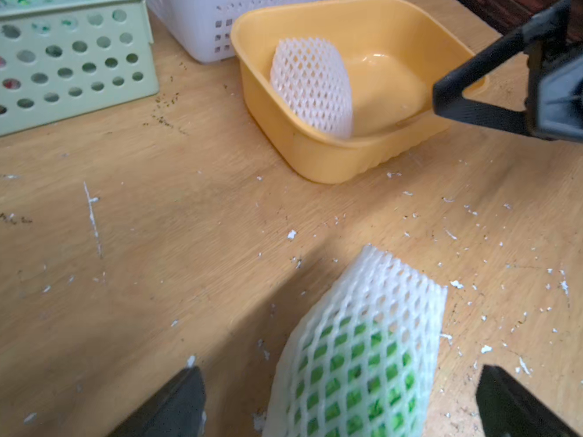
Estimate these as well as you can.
Query: I want a half-size crop that excludes the part of the yellow tray at (399,50). Which half do I discard, left or right?
Result: right
Query: Would pulling the green basket at (10,70) to the left bring it closer to the centre of the photo?
Result: no
